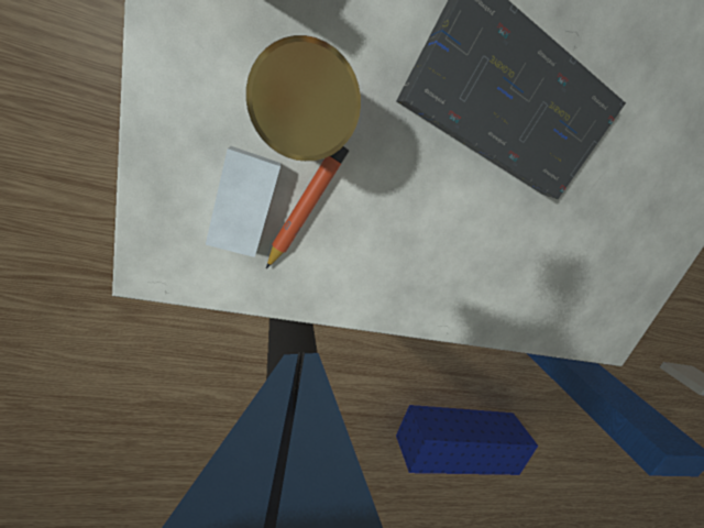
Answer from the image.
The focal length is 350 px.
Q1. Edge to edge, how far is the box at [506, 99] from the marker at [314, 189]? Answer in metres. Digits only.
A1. 0.064

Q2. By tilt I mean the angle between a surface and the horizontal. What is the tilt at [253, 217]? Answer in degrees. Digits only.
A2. 0

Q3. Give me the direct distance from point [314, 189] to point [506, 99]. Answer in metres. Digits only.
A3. 0.200

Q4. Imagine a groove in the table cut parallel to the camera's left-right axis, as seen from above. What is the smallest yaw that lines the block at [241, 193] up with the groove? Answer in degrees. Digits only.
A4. 70

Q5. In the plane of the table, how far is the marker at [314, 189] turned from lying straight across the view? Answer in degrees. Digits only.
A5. 56

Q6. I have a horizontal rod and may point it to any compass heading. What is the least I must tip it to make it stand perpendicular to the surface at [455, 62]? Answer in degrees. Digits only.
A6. 90

